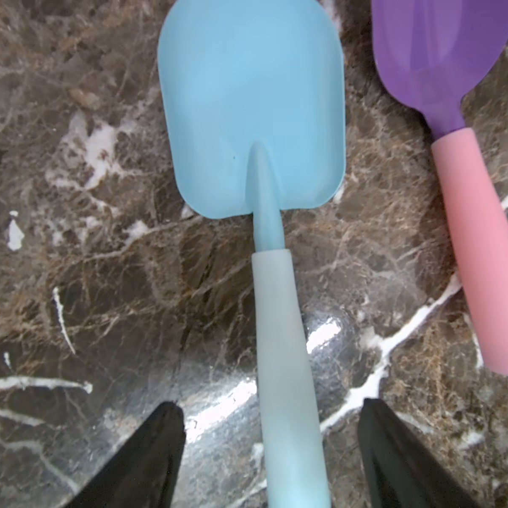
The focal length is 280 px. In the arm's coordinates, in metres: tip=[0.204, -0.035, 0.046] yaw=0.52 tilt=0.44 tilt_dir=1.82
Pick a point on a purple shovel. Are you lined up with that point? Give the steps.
Purple shovel: at (438, 41)
Going straight down, the gripper lands at: (267, 386)
Gap right in the picture ≈ 0.080 m
Gap up in the picture ≈ 0.141 m
Picture right, in the arm's axes = (cos(yaw), sin(yaw)) = (cos(0.52), sin(0.52)) = (0.868, 0.497)
Picture up, in the arm's axes = (-sin(yaw), cos(yaw)) = (-0.497, 0.868)
Move = gap right · picture right + gap up · picture up = 0.080 · (0.868, 0.497) + 0.141 · (-0.497, 0.868) = (-0.001, 0.162) m
New position = tip + move = (0.204, -0.035) + (-0.001, 0.162) = (0.203, 0.127) m
Distance to move = √((-0.001)² + 0.162²) = 0.162 m
Lined up (within 0.02 m)? 0.162 ≥ 0.02, so no
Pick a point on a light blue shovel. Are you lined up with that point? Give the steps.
Light blue shovel: at (249, 57)
Going straight down, the gripper lands at: (267, 386)
Gap right in the picture ≈ -0.008 m
Gap up in the picture ≈ 0.120 m
Picture right, in the arm's axes = (cos(yaw), sin(yaw)) = (cos(0.52), sin(0.52)) = (0.868, 0.497)
Picture up, in the arm's axes = (-sin(yaw), cos(yaw)) = (-0.497, 0.868)
Move = gap right · picture right + gap up · picture up = -0.008 · (0.868, 0.497) + 0.120 · (-0.497, 0.868) = (-0.067, 0.100) m
New position = tip + move = (0.204, -0.035) + (-0.067, 0.100) = (0.137, 0.065) m
Distance to move = √((-0.067)² + 0.100²) = 0.120 m
Lined up (within 0.02 m)? 0.120 ≥ 0.02, so no
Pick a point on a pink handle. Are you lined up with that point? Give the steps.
Pink handle: at (503, 304)
Going straight down, the gripper lands at: (267, 386)
Gap right in the picture ≈ 0.099 m
Gap up in the picture ≈ 0.031 m
Picture right, in the arm's axes = (cos(yaw), sin(yaw)) = (cos(0.52), sin(0.52)) = (0.868, 0.497)
Picture up, in the arm's axes = (-sin(yaw), cos(yaw)) = (-0.497, 0.868)
Move = gap right · picture right + gap up · picture up = 0.099 · (0.868, 0.497) + 0.031 · (-0.497, 0.868) = (0.071, 0.076) m
New position = tip + move = (0.204, -0.035) + (0.071, 0.076) = (0.275, 0.041) m
Distance to move = √(0.071² + 0.076²) = 0.104 m
Lined up (within 0.02 m)? 0.104 ≥ 0.02, so no
